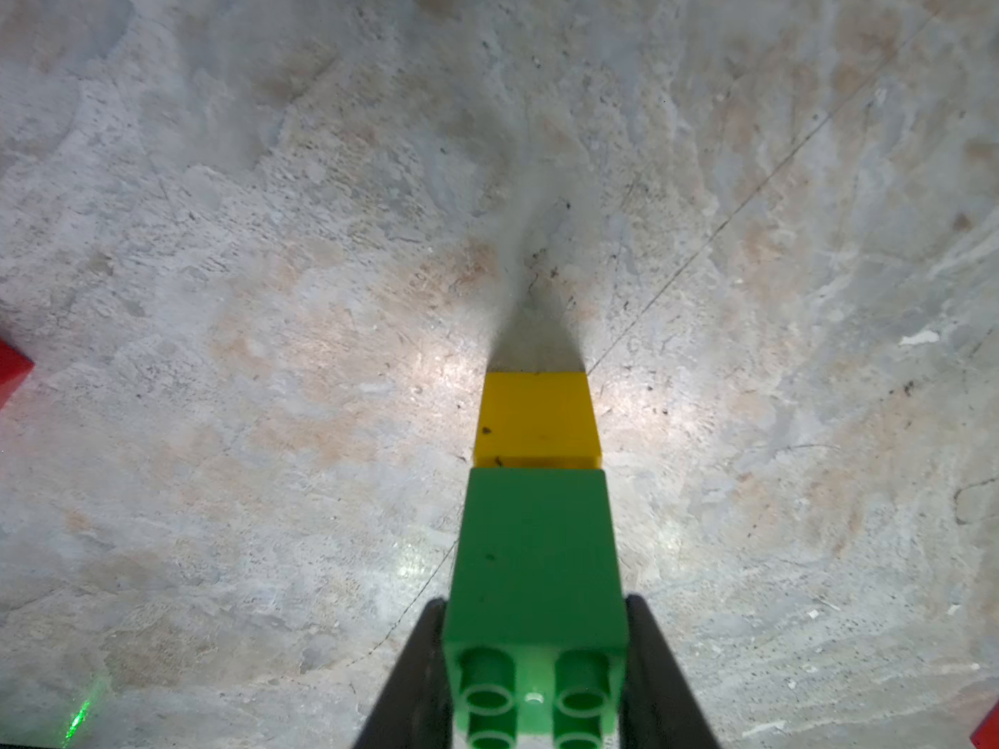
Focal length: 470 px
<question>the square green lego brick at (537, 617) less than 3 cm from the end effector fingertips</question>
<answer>Yep.</answer>
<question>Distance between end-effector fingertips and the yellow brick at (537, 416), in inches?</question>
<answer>1.9 in.</answer>
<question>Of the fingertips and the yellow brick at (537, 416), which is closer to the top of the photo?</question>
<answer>The yellow brick at (537, 416).</answer>
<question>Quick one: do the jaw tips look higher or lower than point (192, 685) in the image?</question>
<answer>Higher.</answer>
